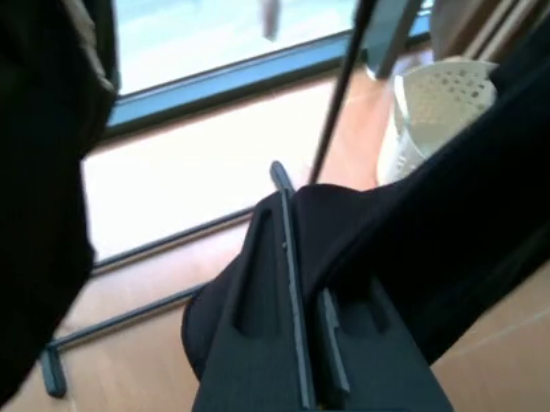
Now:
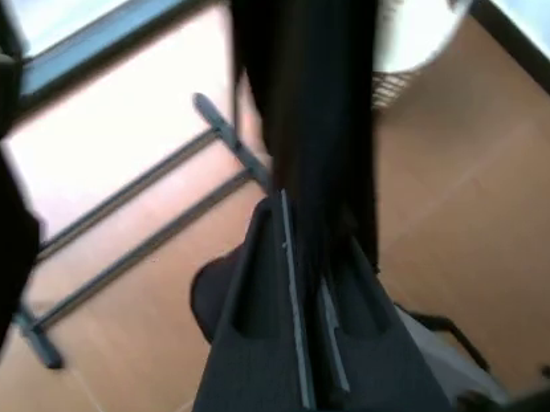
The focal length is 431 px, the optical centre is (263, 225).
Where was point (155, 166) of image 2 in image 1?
[217, 219]
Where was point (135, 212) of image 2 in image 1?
[184, 260]
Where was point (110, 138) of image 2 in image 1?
[182, 182]
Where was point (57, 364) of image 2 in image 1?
[60, 393]
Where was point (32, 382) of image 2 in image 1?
[30, 405]
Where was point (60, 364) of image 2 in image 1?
[62, 394]
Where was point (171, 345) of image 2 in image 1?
[178, 408]
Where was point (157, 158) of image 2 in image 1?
[220, 212]
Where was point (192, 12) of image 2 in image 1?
[293, 85]
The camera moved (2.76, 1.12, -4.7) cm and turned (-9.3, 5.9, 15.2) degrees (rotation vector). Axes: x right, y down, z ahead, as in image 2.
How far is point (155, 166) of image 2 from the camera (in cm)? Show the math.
In image 1: (217, 219)
Lens distortion: small
With the camera's turn undone = (217, 219) rotated by (9.3, -5.9, -15.2) degrees = (162, 167)
Shift in x = 162 − 155 = 7 px, too small to triangulate
Estimated depth ≈ 117.0 cm
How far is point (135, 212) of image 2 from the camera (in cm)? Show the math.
In image 1: (184, 260)
Lens distortion: small
With the camera's turn undone = (184, 260) rotated by (9.3, -5.9, -15.2) degrees = (141, 217)
Shift in x = 141 − 135 = 6 px, too small to triangulate
Estimated depth ≈ 114.2 cm
